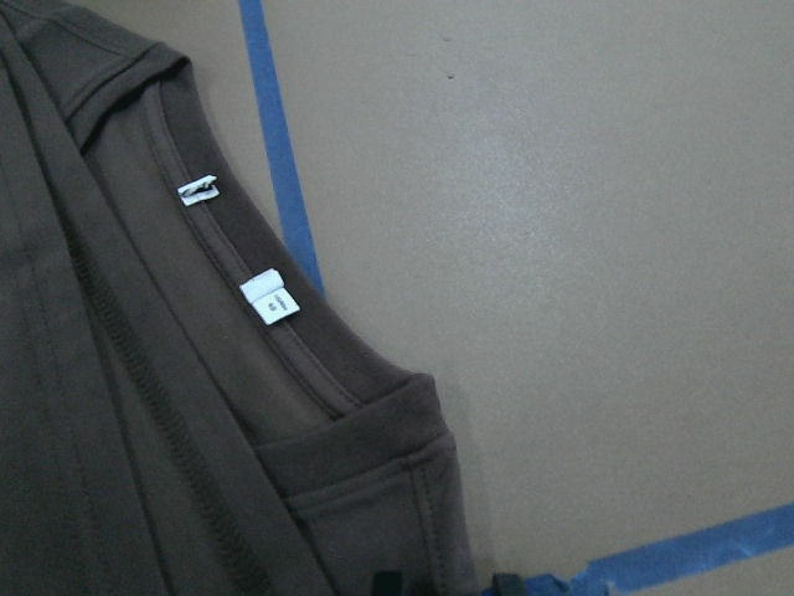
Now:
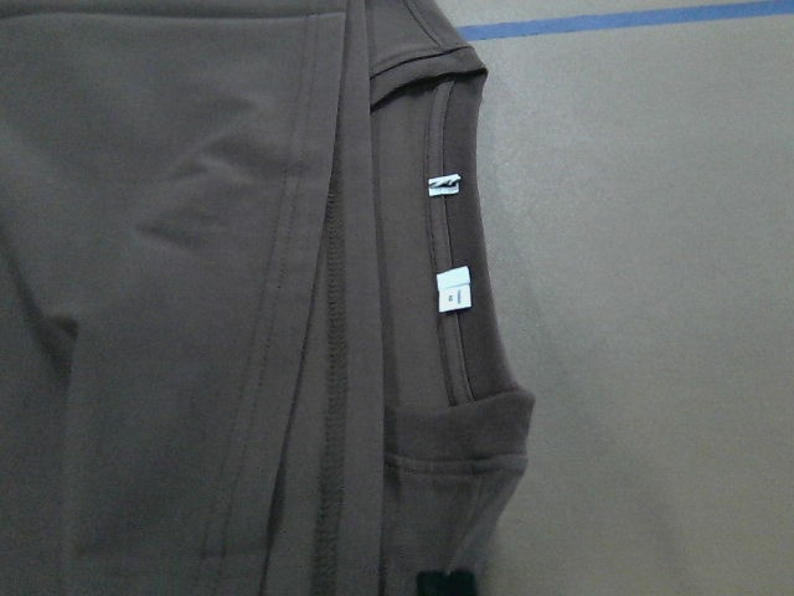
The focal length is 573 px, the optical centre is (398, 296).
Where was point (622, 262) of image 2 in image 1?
out of view
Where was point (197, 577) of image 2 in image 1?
out of view
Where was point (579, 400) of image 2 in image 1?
out of view
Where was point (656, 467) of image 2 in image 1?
out of view
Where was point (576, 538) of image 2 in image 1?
out of view
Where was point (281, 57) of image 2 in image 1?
out of view
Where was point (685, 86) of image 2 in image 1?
out of view
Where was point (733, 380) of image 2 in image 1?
out of view
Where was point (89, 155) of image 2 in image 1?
out of view
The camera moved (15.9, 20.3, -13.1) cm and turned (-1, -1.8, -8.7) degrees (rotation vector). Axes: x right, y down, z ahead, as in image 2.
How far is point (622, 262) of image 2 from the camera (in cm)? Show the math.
Same point in image 1: out of view, so can't triangulate
Depth by eye: about 23.5 cm
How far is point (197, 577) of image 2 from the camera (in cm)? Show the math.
Same point in image 1: out of view, so can't triangulate
Depth by eye: about 18.4 cm
